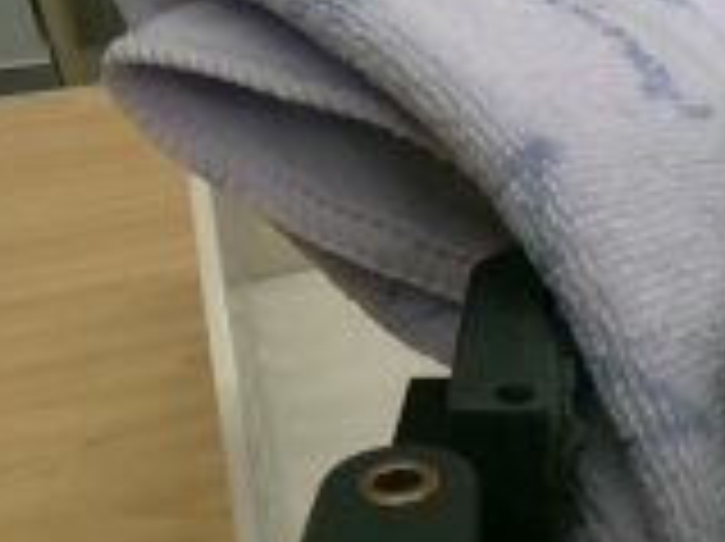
### Depth order question: does pixel column 672, row 125 come after pixel column 704, row 29 going away from the camera? Return a boolean.
false

### need distance pixel column 704, row 29 to pixel column 695, row 116
I need it in cm.
4.8 cm

### distance pixel column 490, row 129 and pixel column 184, row 289
I need it in cm.
30.7 cm

### Where along the depth axis is pixel column 184, row 289, counting from the camera? I need it in cm.
38.4 cm

### Which is closer: pixel column 695, row 116, pixel column 371, row 471?
pixel column 371, row 471

### Estimate depth: pixel column 481, row 366. I need it in cm.
8.1 cm

### Range to pixel column 490, row 129? I need it in cm.
8.7 cm

